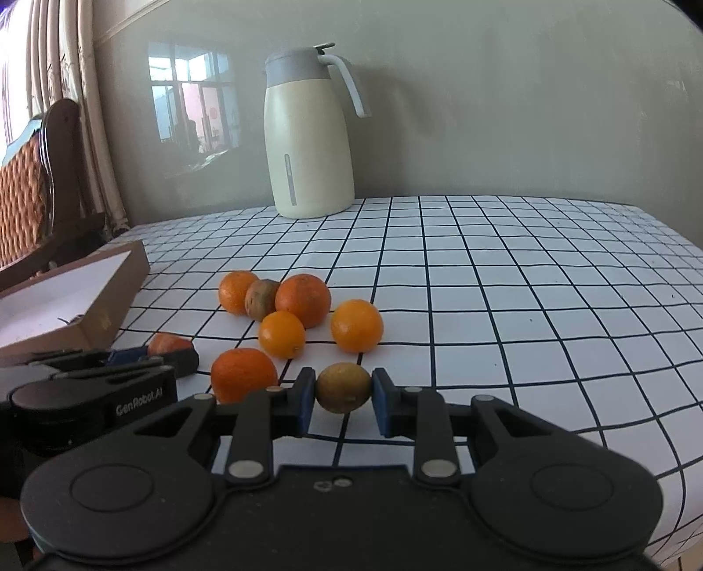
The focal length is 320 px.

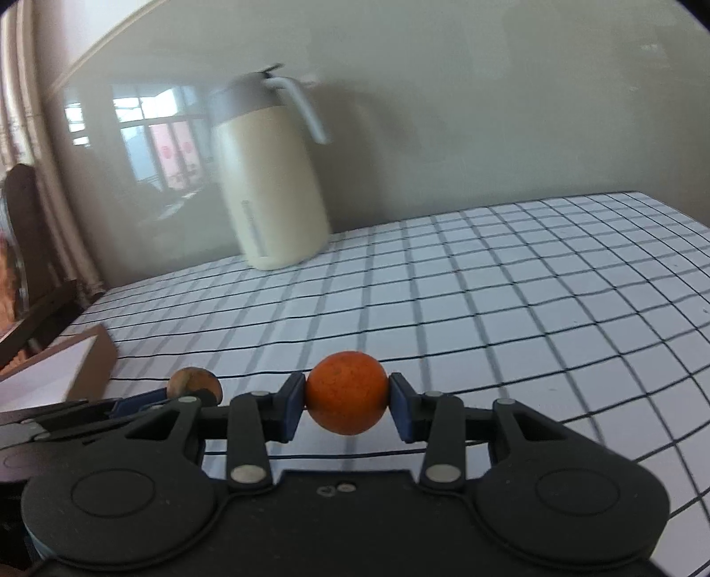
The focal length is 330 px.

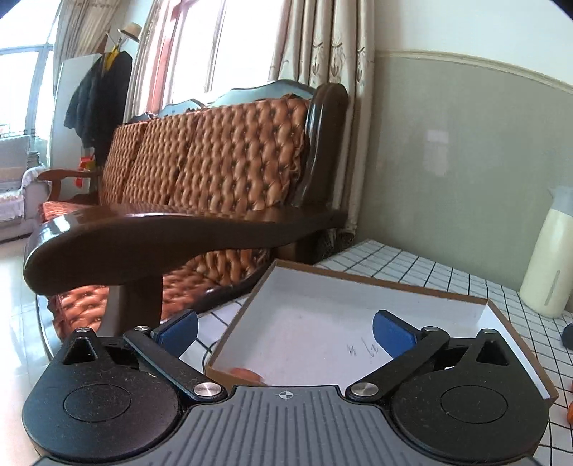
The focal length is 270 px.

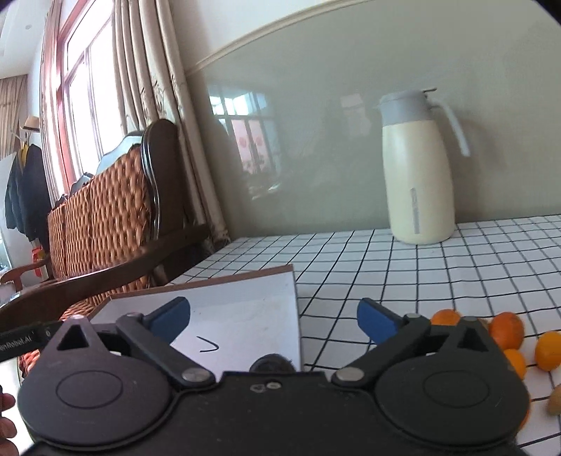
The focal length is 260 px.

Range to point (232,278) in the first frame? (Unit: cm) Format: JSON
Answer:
{"value_cm": 26.5}
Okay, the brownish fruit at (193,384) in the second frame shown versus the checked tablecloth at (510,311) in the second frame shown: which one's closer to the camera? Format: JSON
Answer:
{"value": "brownish fruit"}
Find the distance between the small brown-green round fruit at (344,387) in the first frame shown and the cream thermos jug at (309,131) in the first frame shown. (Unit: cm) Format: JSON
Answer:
{"value_cm": 41.0}
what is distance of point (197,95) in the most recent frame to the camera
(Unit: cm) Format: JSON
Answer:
{"value_cm": 69.4}
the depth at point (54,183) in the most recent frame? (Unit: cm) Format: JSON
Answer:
{"value_cm": 137.3}
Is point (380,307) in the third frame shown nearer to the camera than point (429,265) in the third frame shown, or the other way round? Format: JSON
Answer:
{"value": "point (380,307) in the third frame shown"}
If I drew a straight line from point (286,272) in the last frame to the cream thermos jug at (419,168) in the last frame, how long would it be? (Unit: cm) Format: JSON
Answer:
{"value_cm": 27.6}
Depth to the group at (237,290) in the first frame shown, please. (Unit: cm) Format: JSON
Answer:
{"value_cm": 25.9}
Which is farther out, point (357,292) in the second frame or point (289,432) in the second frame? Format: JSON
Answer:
{"value": "point (357,292) in the second frame"}
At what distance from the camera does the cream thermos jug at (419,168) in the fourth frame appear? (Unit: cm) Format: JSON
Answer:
{"value_cm": 37.7}
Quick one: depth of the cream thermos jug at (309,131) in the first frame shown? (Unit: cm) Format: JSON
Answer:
{"value_cm": 42.9}
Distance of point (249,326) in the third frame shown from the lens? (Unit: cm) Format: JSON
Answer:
{"value_cm": 26.0}
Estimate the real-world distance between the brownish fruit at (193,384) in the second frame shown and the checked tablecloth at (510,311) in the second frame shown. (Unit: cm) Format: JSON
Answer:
{"value_cm": 23.9}
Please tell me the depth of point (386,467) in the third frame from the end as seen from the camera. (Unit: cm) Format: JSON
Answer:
{"value_cm": 16.1}
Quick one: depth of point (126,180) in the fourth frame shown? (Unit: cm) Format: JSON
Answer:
{"value_cm": 68.8}
